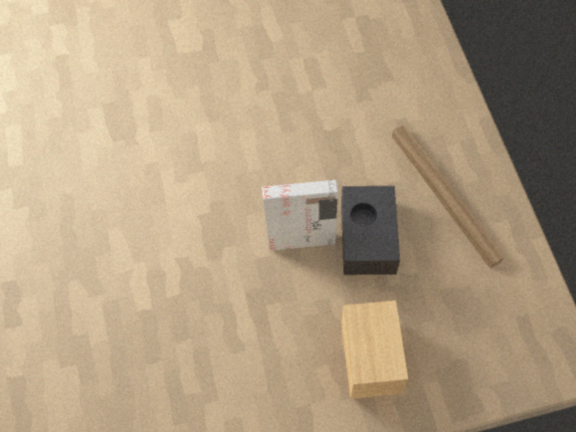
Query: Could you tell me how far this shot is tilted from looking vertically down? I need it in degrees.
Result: 28
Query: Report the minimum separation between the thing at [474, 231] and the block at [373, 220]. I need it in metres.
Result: 0.042
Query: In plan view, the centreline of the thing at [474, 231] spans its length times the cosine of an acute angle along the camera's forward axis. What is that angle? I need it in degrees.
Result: 26
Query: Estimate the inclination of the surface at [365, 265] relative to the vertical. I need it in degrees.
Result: 1
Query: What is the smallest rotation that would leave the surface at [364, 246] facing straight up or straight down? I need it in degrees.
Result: 0
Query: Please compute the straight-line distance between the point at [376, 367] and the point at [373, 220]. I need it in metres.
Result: 0.155
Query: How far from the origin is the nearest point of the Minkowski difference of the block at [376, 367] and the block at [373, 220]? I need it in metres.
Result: 0.045
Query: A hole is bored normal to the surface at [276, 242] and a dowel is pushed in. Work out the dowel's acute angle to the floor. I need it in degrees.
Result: 0
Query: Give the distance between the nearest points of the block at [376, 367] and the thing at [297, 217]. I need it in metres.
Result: 0.081
